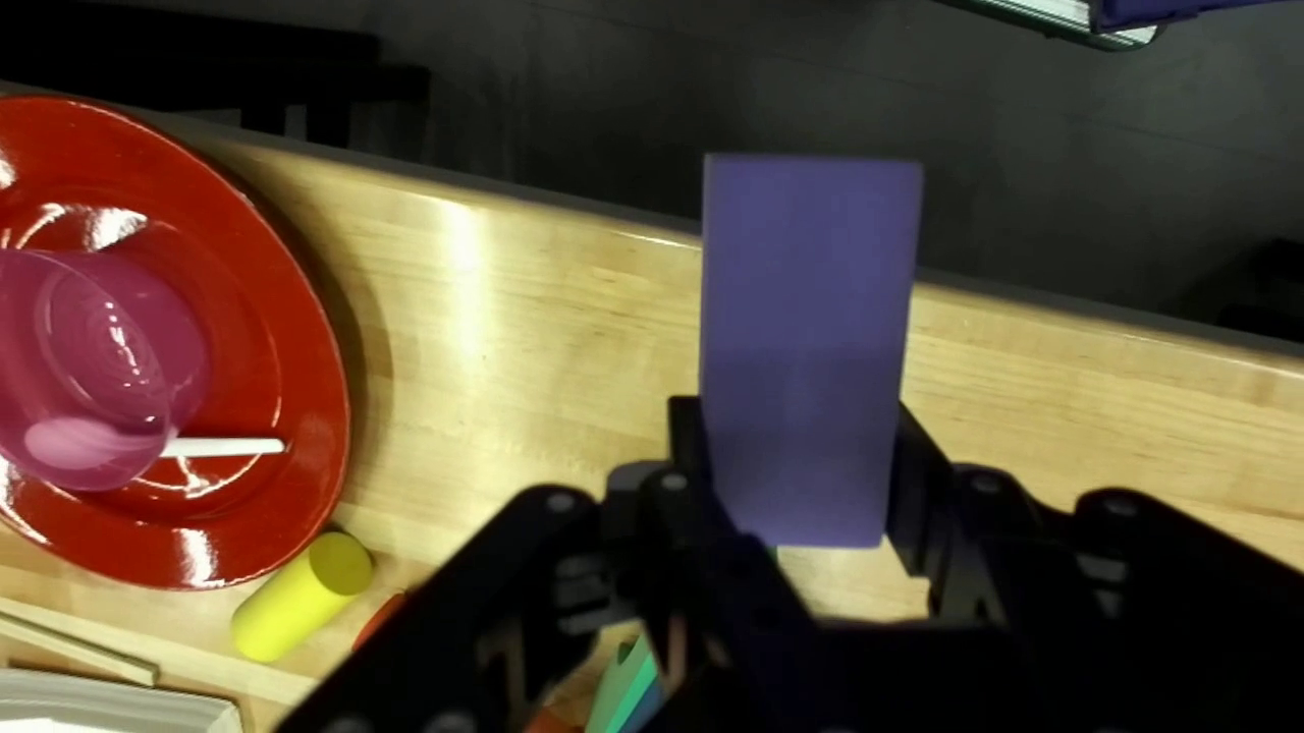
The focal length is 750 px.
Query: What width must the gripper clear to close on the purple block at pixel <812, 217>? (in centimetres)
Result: 3.7 centimeters
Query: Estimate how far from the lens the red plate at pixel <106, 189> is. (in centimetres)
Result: 34.8 centimeters
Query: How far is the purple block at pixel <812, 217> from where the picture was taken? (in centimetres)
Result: 13.1 centimeters
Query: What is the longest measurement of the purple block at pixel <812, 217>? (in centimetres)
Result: 7.3 centimeters
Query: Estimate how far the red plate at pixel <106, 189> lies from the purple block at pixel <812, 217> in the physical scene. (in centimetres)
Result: 36.0 centimeters
